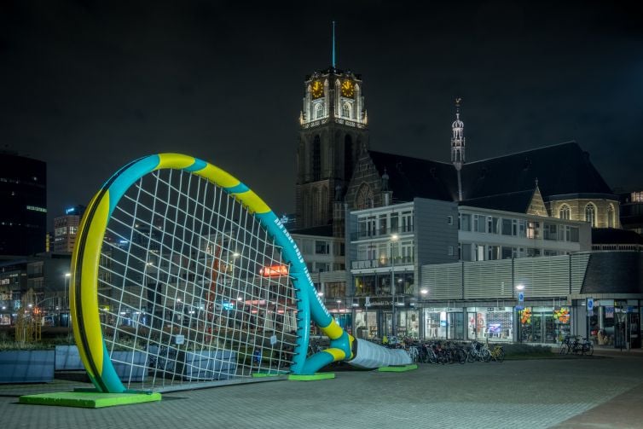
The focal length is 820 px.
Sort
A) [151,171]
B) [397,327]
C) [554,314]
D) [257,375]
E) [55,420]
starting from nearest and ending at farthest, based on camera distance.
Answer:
[55,420], [151,171], [257,375], [554,314], [397,327]

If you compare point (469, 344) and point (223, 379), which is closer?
point (223, 379)

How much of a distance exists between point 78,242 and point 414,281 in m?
49.3

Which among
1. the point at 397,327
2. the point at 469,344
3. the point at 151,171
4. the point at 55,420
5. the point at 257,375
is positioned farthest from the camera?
the point at 397,327

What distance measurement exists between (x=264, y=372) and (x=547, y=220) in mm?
55822

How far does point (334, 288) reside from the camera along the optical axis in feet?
244

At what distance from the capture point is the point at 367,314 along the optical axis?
66.8m

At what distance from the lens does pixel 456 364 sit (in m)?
31.7

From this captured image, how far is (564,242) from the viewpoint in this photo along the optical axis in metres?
77.5

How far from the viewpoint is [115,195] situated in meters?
17.2

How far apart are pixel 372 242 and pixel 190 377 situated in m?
50.3

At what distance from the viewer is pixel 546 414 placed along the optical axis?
1659 cm

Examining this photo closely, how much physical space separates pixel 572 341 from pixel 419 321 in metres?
16.8

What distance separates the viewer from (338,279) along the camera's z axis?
73.9 meters

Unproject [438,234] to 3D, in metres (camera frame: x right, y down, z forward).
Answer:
(9.50, 1.59, 66.25)

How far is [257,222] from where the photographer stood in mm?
23016

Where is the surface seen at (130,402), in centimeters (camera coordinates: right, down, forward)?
(-401, 397, 1722)

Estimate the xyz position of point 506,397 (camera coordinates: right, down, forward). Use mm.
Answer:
(4436, 4385, 19562)

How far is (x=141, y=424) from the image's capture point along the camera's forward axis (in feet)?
47.7

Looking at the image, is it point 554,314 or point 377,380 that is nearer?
point 377,380

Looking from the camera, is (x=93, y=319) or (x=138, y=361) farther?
(x=138, y=361)

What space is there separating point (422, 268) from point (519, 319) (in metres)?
11.9

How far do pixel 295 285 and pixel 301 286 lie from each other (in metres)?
0.21
